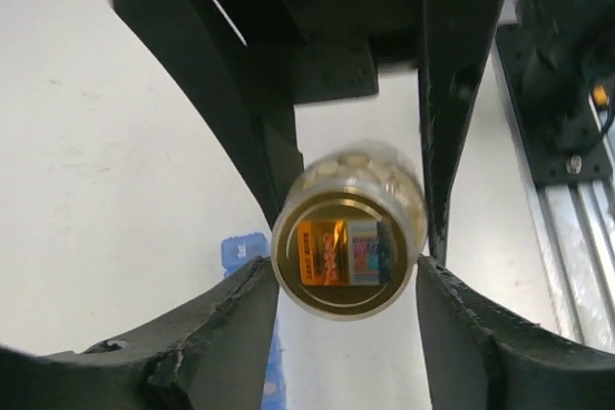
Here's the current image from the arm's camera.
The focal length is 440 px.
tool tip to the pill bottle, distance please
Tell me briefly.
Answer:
From the fingertips, the distance to the pill bottle comes to 35 millimeters.
